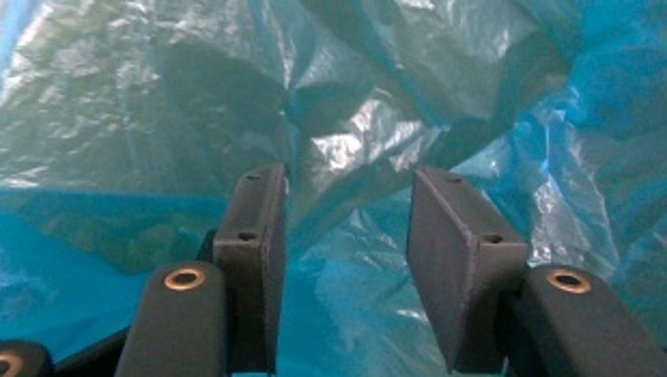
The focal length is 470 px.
estimated depth of the point at (216, 278)	7.1 centimetres
3D dist the point at (214, 300) to the point at (216, 278)	0.6 centimetres
distance from the point at (231, 225) to the point at (209, 270)	1.0 centimetres
